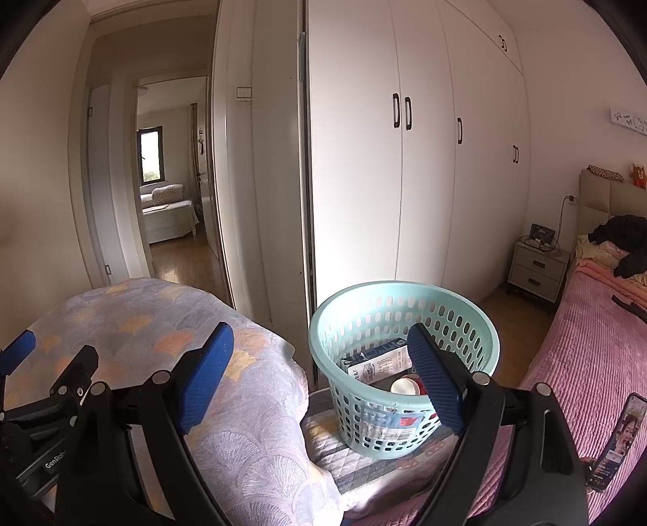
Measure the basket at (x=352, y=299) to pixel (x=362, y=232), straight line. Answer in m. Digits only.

0.405

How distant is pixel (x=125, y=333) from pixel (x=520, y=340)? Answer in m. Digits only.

1.755

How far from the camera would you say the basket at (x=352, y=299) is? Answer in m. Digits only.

0.415

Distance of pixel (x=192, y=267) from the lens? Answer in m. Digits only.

2.442

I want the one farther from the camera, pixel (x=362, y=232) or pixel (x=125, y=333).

pixel (x=362, y=232)

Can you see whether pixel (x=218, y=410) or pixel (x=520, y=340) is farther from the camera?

pixel (x=520, y=340)

